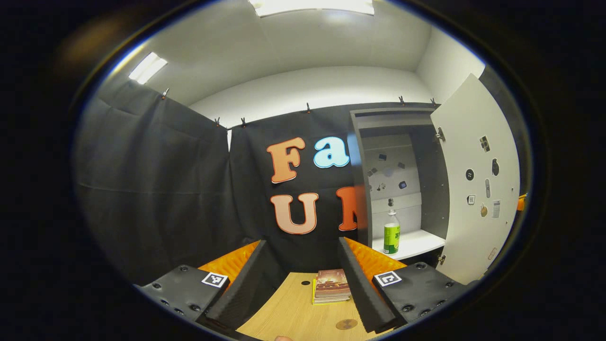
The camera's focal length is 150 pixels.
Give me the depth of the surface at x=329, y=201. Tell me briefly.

The depth at the surface at x=329, y=201 is 93.2 cm.

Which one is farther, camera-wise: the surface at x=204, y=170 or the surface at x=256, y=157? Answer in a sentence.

Checking the surface at x=204, y=170 against the surface at x=256, y=157, the farther from the camera turns out to be the surface at x=256, y=157.

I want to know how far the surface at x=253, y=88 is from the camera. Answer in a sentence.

The picture puts the surface at x=253, y=88 at a depth of 171.4 cm.

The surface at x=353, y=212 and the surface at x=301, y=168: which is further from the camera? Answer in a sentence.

For the surface at x=353, y=212 versus the surface at x=301, y=168, the deeper object is the surface at x=301, y=168.

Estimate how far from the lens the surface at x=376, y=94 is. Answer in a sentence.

Judging by eye, the surface at x=376, y=94 is 139.0 cm from the camera.

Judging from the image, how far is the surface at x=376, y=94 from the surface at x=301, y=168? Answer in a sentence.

Going straight from the surface at x=376, y=94 to the surface at x=301, y=168 covers 136.9 cm.

